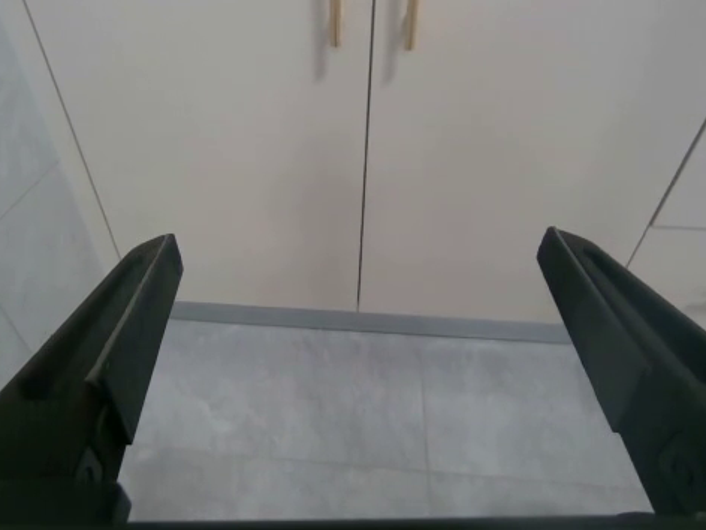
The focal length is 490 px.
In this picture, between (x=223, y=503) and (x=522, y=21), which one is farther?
(x=223, y=503)

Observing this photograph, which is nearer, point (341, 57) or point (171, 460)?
point (341, 57)

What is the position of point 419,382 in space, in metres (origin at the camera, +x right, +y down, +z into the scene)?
(0.122, 0.218, 0.905)

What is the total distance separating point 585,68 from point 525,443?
59.0 cm

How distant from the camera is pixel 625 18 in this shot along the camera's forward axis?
1.805 feet

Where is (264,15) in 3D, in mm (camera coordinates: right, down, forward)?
(-104, -288, 551)

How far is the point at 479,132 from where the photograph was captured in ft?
2.120

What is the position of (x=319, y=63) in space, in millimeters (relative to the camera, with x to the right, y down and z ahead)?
(-42, -246, 587)

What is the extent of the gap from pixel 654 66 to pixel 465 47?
226 millimetres

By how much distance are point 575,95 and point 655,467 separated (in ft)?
2.036

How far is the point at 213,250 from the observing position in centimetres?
79.1

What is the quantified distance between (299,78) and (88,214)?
409 millimetres

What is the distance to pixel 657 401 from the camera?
8.3 cm

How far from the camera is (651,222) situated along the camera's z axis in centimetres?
74.2

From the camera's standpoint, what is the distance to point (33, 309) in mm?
634

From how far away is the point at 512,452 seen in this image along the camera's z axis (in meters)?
0.815

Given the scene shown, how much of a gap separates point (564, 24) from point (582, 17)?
19mm

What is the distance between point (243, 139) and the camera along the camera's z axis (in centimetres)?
65.6

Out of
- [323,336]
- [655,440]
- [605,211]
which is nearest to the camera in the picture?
[655,440]

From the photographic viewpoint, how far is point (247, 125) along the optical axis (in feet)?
2.109

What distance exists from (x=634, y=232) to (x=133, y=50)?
754 millimetres

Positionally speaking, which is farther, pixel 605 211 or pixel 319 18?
pixel 605 211

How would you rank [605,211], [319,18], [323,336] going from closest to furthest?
1. [319,18]
2. [605,211]
3. [323,336]
